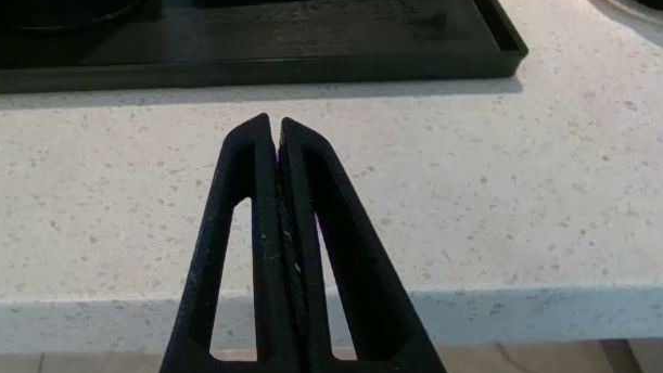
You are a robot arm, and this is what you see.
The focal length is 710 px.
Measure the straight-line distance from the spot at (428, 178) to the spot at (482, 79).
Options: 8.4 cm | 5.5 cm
8.4 cm
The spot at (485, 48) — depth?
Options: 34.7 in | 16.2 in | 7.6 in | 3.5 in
16.2 in
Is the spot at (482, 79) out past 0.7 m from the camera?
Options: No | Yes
No
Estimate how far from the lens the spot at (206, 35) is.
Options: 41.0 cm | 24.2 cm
41.0 cm
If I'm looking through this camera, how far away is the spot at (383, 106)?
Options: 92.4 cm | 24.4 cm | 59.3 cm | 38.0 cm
38.0 cm
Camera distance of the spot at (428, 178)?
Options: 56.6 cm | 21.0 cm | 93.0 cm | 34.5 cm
34.5 cm
